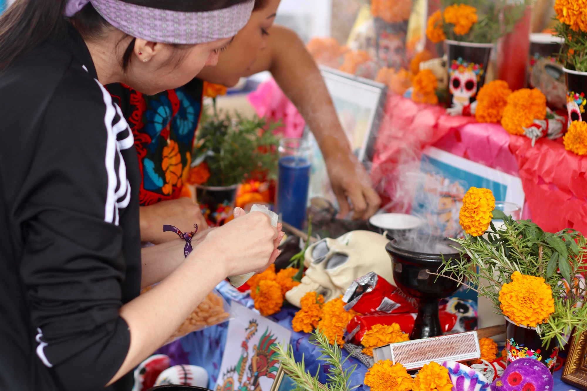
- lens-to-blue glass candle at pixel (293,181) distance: 148 cm
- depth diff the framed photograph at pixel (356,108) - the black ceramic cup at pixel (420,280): 54 cm
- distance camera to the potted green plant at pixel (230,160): 151 cm
